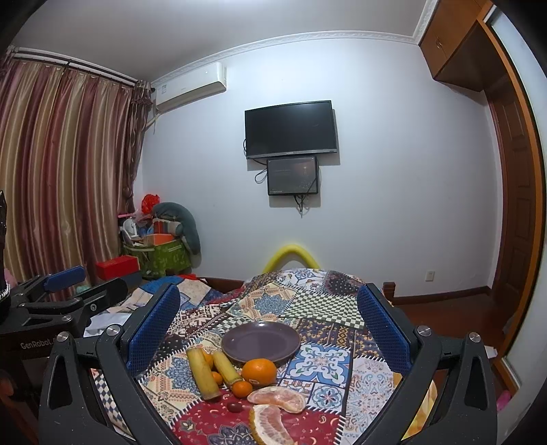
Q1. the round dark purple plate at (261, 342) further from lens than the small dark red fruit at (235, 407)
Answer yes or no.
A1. yes

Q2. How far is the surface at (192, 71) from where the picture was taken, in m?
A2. 1.62 m

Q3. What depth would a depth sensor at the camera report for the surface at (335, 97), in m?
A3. 1.44 m

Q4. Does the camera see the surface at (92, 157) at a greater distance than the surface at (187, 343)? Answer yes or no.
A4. yes

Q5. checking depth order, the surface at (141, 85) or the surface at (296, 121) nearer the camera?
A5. the surface at (296, 121)

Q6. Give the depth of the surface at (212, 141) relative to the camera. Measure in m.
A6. 1.80 m

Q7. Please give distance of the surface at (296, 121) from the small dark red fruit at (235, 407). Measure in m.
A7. 1.70 m

